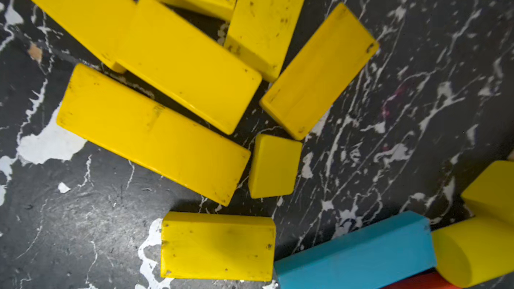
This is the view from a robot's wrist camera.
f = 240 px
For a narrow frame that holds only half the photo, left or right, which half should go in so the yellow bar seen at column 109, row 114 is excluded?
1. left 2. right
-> 2.
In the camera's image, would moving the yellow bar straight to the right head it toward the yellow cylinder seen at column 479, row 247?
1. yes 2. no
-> 1.
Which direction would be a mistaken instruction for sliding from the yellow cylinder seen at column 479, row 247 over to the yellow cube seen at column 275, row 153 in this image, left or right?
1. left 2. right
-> 2.
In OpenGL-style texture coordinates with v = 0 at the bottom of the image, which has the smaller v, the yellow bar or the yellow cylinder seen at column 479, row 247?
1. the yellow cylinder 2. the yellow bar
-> 1.
